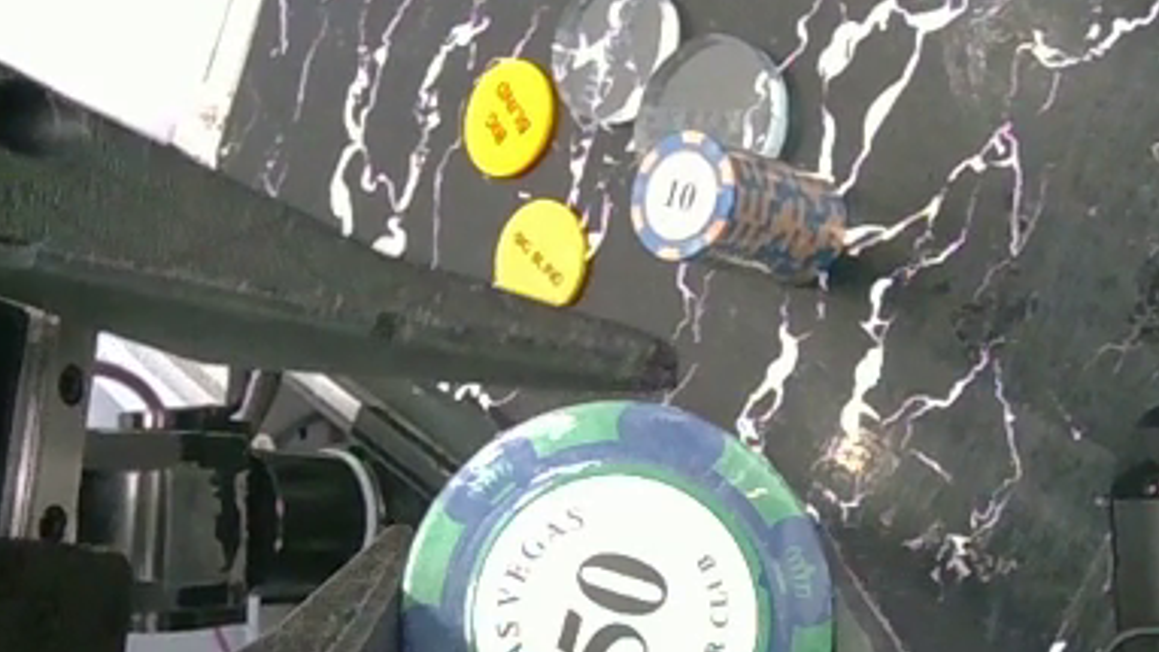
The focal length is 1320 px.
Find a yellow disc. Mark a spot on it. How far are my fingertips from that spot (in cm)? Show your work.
Where the fingertips would meet: at (622, 549), depth ~ 14.9 cm
Yellow disc: at (517, 95), depth ~ 54.5 cm
Ahead = object depth - fingertip depth = 54.5 - 14.9 = 39.6 cm
Right of the fingertips ~ -4.9 cm
Down from the fingertips ~ -13.7 cm
Total distance = sqrt(ahead**2 + right**2 + down**2) = sqrt(39.6**2 + (-4.9)**2 + (-13.7)**2) = 42.2 cm
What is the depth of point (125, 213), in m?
0.137
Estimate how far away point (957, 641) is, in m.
0.103
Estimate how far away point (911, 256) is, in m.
0.426
